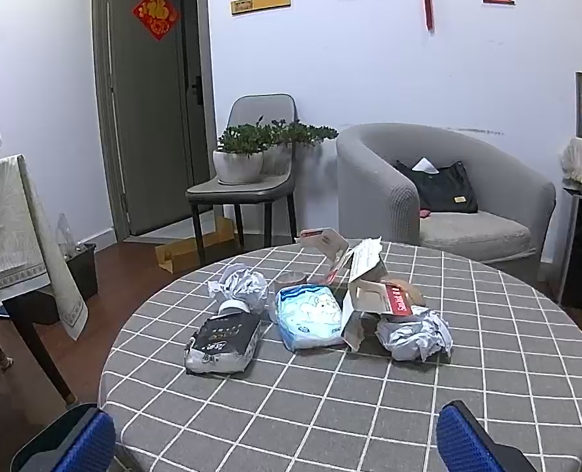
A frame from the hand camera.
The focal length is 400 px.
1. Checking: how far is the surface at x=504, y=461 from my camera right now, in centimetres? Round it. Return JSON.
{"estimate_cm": 7}
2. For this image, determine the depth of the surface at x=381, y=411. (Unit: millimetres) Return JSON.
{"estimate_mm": 259}
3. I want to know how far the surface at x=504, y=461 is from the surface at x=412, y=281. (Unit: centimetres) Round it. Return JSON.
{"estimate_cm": 41}
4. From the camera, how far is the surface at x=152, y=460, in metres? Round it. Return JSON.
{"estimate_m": 0.22}
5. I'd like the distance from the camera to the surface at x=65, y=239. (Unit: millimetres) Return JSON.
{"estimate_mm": 1647}
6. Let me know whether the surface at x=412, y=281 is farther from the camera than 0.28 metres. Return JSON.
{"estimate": true}
